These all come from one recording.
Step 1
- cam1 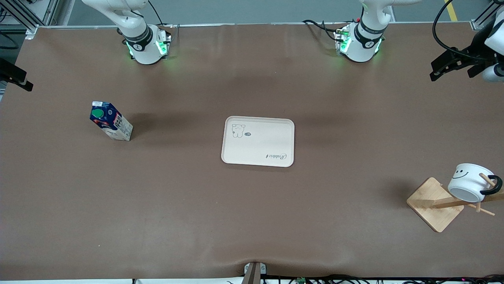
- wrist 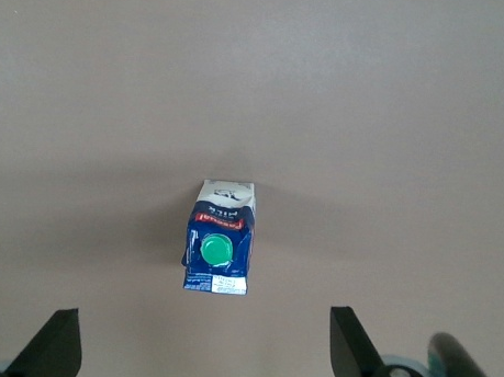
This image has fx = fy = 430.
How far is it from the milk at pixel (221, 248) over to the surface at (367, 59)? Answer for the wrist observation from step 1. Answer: 0.352 m
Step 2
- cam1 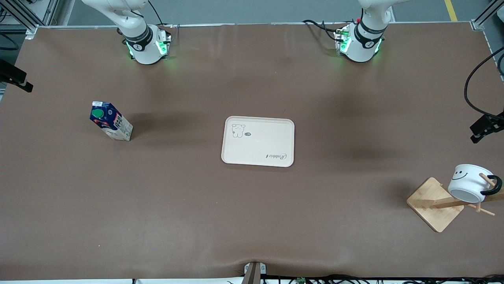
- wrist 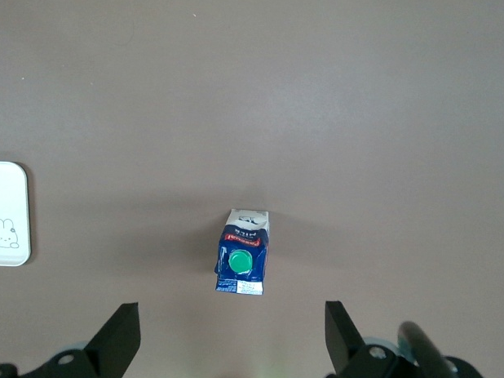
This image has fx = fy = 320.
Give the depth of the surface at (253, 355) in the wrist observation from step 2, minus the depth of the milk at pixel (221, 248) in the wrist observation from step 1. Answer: 0.236 m
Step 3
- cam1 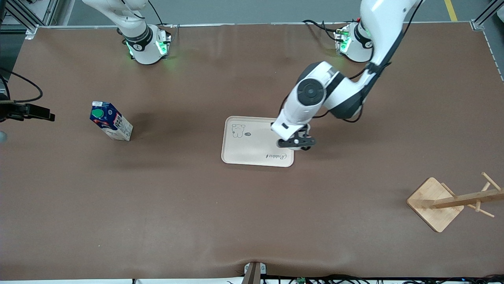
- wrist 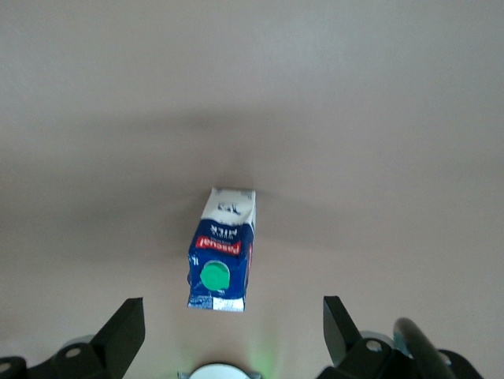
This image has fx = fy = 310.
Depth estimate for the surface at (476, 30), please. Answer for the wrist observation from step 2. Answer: 0.578 m
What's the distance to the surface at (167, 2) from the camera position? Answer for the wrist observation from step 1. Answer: 0.582 m
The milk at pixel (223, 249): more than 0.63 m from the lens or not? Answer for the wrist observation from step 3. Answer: no
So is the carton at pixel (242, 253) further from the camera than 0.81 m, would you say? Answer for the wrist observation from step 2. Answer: no
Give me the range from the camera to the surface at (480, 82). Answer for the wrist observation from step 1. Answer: 0.613 m
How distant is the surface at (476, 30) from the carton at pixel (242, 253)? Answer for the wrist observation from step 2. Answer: 0.589 m
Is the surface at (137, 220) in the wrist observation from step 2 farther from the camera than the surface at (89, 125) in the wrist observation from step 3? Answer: yes
